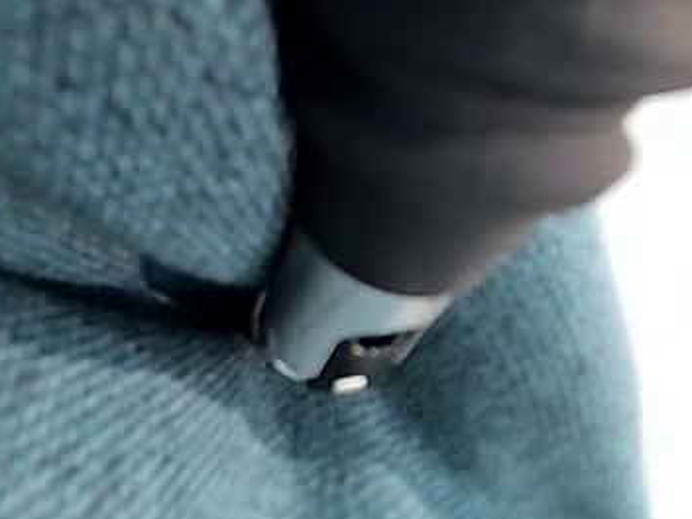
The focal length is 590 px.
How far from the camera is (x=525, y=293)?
0.088 meters

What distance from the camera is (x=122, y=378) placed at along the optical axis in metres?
0.074

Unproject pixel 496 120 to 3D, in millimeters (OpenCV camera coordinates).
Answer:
(15, -14, 63)

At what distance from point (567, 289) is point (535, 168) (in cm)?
2.9

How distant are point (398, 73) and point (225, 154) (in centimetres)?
2.2

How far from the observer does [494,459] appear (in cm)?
10.6

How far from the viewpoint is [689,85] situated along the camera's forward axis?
0.215 ft

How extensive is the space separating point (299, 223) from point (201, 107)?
21mm

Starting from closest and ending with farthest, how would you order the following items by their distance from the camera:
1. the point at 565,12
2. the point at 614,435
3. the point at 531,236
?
the point at 565,12 < the point at 531,236 < the point at 614,435

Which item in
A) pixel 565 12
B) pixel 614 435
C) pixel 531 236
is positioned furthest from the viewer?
pixel 614 435

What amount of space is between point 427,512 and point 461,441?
0.013 meters

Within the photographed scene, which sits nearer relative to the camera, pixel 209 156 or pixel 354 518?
pixel 209 156

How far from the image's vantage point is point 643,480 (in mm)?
118

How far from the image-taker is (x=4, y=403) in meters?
0.062

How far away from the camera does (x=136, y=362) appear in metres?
0.075

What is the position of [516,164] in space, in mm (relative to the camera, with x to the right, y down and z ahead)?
(18, -10, 66)

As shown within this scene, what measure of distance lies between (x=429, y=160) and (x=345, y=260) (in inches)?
0.72

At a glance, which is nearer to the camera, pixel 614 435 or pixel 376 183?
pixel 376 183

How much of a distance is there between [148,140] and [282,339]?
0.036 meters

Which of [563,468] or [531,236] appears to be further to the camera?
[563,468]

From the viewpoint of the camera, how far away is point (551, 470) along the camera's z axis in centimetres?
10.9

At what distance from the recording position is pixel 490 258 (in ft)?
0.260

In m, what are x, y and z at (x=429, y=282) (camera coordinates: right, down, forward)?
(0.010, 0.003, 0.079)
